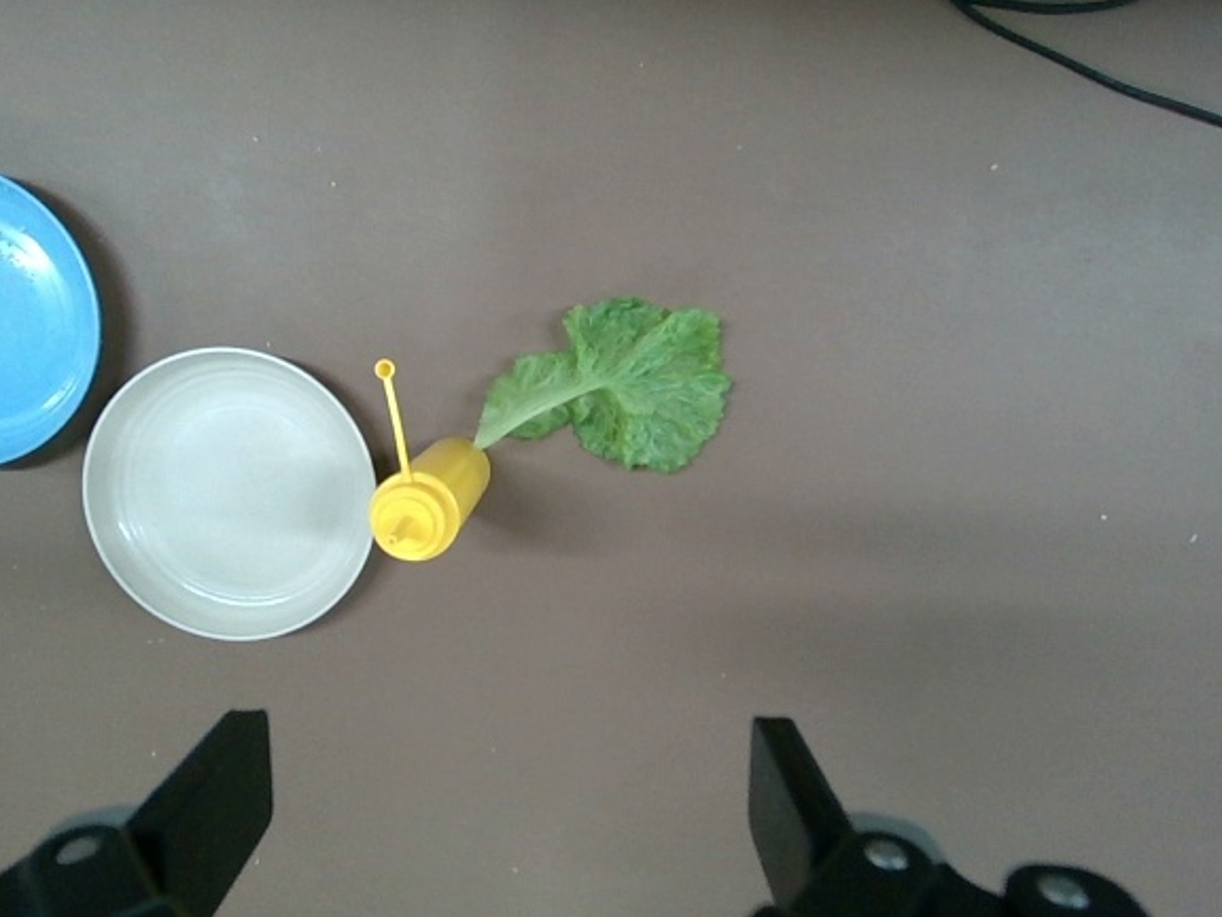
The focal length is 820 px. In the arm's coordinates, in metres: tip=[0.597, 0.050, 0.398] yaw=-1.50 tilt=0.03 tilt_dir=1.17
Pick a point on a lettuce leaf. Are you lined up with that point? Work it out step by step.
Lettuce leaf: pixel (639, 385)
Spot straight below the gripper: (564, 463)
Error right in the picture ≈ 0.051 m
Error up in the picture ≈ 0.054 m
Picture right, in the arm's axes = (cos(yaw), sin(yaw)) = (cos(-1.50), sin(-1.50)) = (0.071, -0.997)
Picture up, in the arm's axes = (-sin(yaw), cos(yaw)) = (0.997, 0.071)
Move = error right × picture right + error up × picture up = 0.051 × (0.071, -0.997) + 0.054 × (0.997, 0.071) = (0.057, -0.047) m
Target = tip + move = (0.597, 0.050) + (0.057, -0.047) = (0.654, 0.003) m
Length of the move = √(0.057² + (-0.047)²) = 0.074 m
Lined up (within 0.02 m)? 0.074 ≥ 0.02, so no
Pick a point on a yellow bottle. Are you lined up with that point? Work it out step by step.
Yellow bottle: pixel (423, 506)
Spot straight below the gripper: (564, 463)
Error right in the picture ≈ -0.067 m
Error up in the picture ≈ 0.000 m
Picture right, in the arm's axes = (cos(yaw), sin(yaw)) = (cos(-1.50), sin(-1.50)) = (0.071, -0.997)
Picture up, in the arm's axes = (-sin(yaw), cos(yaw)) = (0.997, 0.071)
Move = error right × picture right + error up × picture up = -0.067 × (0.071, -0.997) + 0.000 × (0.997, 0.071) = (-0.005, 0.067) m
Target = tip + move = (0.597, 0.050) + (-0.005, 0.067) = (0.592, 0.117) m
Length of the move = √((-0.005)² + 0.067²) = 0.067 m
Lined up (within 0.02 m)? 0.067 ≥ 0.02, so no
